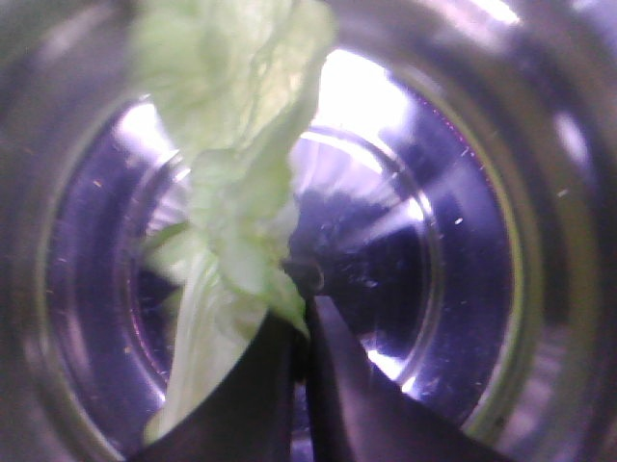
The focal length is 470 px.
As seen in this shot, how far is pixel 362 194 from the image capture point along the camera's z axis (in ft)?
0.55

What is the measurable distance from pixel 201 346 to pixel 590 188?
0.386 ft

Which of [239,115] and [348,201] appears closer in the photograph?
[239,115]

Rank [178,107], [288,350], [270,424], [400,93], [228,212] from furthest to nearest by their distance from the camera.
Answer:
[400,93]
[178,107]
[228,212]
[288,350]
[270,424]

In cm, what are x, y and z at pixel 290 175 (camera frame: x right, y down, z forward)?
(-0.2, -0.9, 12.2)

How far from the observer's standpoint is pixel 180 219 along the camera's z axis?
16.8 cm

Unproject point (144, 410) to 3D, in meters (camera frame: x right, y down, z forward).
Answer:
(-0.054, 0.071, 0.170)

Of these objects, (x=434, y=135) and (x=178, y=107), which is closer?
(x=178, y=107)

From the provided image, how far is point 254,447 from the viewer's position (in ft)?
0.20

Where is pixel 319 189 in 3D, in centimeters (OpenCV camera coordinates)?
(0.8, -0.7, 16.7)

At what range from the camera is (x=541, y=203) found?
150mm

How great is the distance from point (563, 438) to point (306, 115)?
0.12 meters

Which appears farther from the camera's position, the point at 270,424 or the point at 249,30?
the point at 249,30

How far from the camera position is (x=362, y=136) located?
0.17m

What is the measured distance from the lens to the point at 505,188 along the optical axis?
6.25 inches

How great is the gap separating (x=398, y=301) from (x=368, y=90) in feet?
0.24

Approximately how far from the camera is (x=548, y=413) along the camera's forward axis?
0.14 meters

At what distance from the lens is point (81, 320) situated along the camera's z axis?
171 mm

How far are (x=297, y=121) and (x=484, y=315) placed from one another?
0.10 metres

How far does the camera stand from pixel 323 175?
16.7 centimetres

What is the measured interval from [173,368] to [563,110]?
133mm

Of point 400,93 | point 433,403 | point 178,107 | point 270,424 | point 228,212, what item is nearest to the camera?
point 270,424

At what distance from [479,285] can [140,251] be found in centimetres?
12.0
